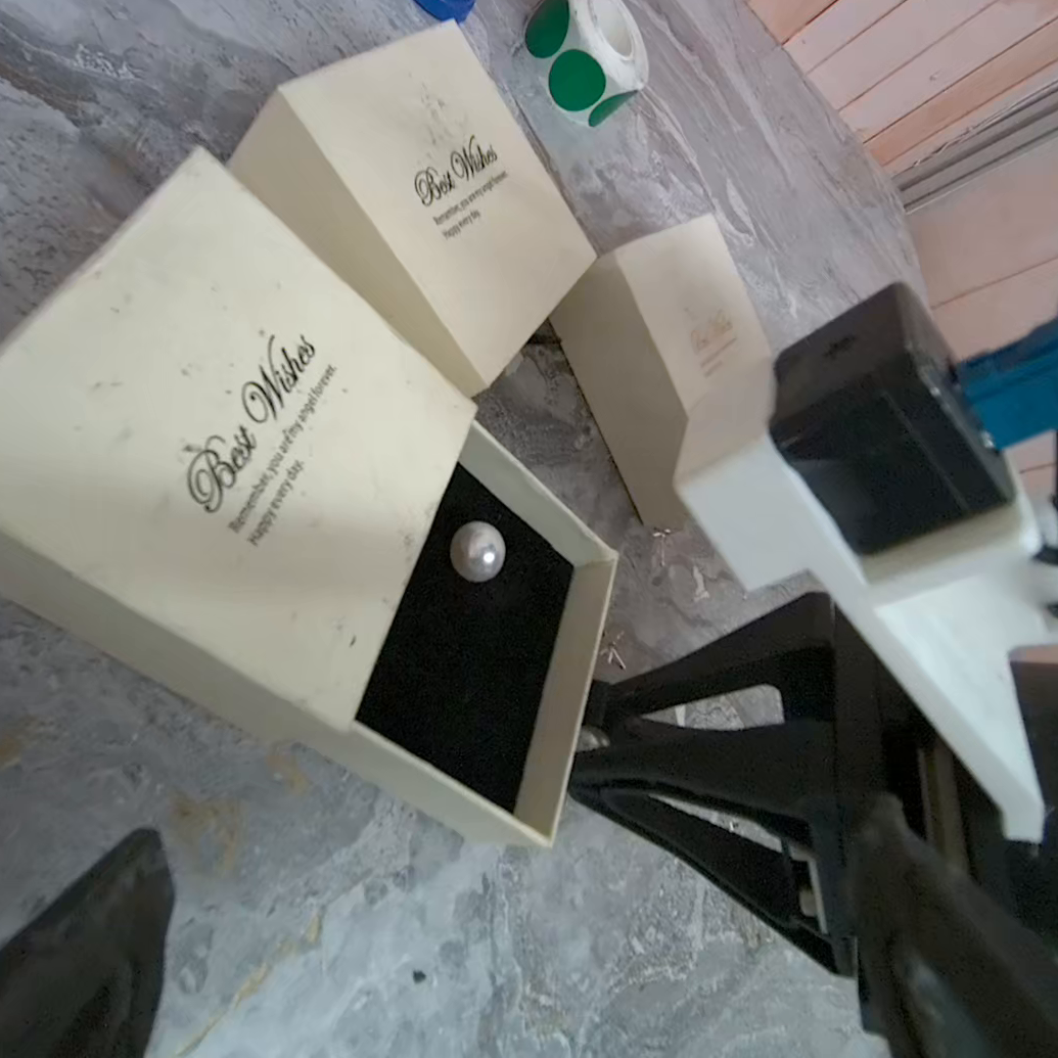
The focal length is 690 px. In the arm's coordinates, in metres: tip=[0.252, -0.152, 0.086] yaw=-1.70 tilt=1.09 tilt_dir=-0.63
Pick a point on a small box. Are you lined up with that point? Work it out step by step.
Small box: pixel (387, 156)
Going straight down, the gripper lands at: (276, 828)
Offset right in the image ≈ -0.010 m, after correcting for the viewing angle (in raw pixels, the point is right of the landing spot)
Offset up in the image ≈ 0.139 m
Image right, in the arm's axes = (cos(yaw), sin(yaw)) = (cos(-1.70), sin(-1.70)) = (-0.129, -0.992)
Image up, in the arm's axes = (-sin(yaw), cos(yaw)) = (0.992, -0.129)
Move = offset right · image right + offset up · image up = -0.010 · (-0.129, -0.992) + 0.139 · (0.992, -0.129) = (0.139, -0.008) m
New position = tip + move = (0.252, -0.152) + (0.139, -0.008) = (0.391, -0.160) m
Length of the move = √(0.139² + (-0.008)²) = 0.139 m
Lined up (within 0.02 m)? 0.139 ≥ 0.02, so no
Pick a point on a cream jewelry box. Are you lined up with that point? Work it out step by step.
Cream jewelry box: pixel (203, 467)
Going straight down, the gripper lands at: (276, 828)
Offset right in the image ≈ -0.038 m
Offset up in the image ≈ 0.054 m
Image right, in the arm's axes = (cos(yaw), sin(yaw)) = (cos(-1.70), sin(-1.70)) = (-0.129, -0.992)
Image up, in the arm's axes = (-sin(yaw), cos(yaw)) = (0.992, -0.129)
Move = offset right · image right + offset up · image up = -0.038 · (-0.129, -0.992) + 0.054 · (0.992, -0.129) = (0.058, 0.031) m
New position = tip + move = (0.252, -0.152) + (0.058, 0.031) = (0.310, -0.121) m
Length of the move = √(0.058² + 0.031²) = 0.066 m
Lined up (within 0.02 m)? 0.066 ≥ 0.02, so no
